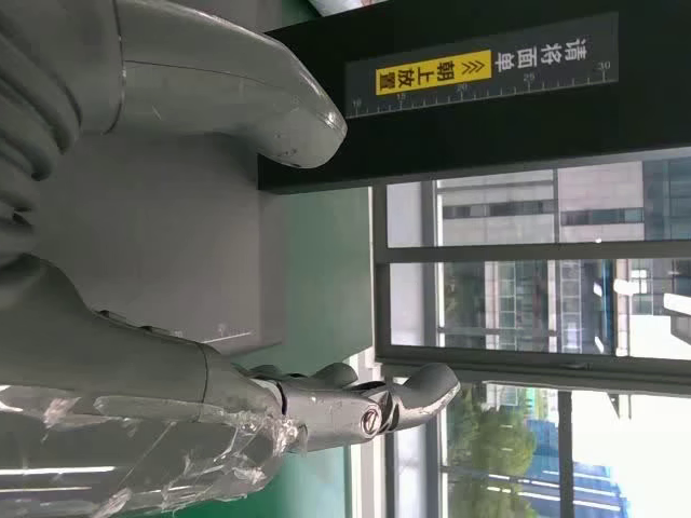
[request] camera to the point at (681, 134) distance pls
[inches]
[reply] 12.6 in.
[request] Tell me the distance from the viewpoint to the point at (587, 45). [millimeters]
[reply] 342 mm.
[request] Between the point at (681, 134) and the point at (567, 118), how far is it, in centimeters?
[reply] 7.4 cm.
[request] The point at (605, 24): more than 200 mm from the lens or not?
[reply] Yes.
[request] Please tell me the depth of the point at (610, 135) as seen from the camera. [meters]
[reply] 0.336 m.
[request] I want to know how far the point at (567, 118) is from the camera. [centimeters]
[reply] 34.7 cm.
